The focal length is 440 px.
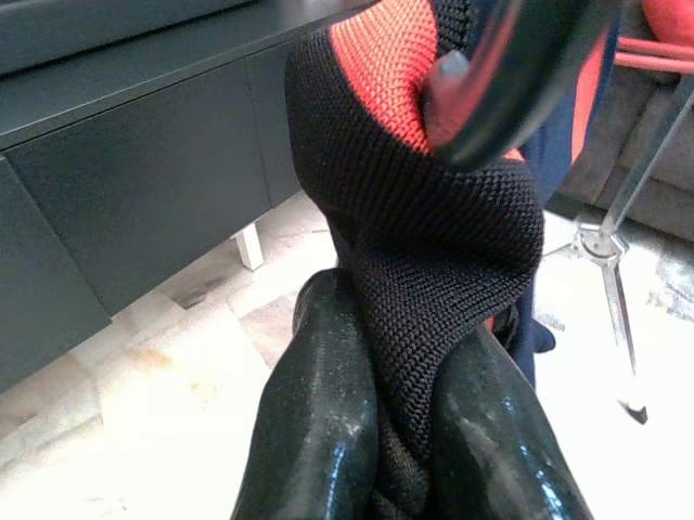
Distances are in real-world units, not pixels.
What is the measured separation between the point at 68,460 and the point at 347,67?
37.10 inches

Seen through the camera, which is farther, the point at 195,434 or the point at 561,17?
the point at 195,434

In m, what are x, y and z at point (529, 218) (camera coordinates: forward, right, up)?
(0.061, 0.025, 0.006)

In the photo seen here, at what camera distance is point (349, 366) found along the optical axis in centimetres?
5.9

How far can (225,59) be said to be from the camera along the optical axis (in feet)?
2.160

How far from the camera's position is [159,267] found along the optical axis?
0.729m

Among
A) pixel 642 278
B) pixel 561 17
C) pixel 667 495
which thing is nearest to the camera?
pixel 561 17

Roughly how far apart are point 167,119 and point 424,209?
2.098ft

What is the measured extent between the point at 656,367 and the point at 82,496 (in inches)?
43.97

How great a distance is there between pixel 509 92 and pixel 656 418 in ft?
3.327

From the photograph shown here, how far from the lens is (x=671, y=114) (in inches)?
23.78

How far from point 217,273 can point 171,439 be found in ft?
1.347

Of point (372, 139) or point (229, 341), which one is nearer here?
point (372, 139)

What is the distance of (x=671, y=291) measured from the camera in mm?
1066

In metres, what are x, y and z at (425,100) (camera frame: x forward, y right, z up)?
(0.061, 0.010, 0.022)

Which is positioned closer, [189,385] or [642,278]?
[189,385]

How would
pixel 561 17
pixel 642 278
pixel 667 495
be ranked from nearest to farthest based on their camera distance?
1. pixel 561 17
2. pixel 667 495
3. pixel 642 278

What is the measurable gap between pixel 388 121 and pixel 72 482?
0.925 metres

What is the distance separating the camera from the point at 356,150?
6.2cm

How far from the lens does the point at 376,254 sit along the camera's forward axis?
6.8 cm

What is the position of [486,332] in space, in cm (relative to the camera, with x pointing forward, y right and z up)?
(6.7, 2.1, -1.1)

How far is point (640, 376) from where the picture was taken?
895mm

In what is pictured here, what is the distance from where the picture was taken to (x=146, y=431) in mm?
798
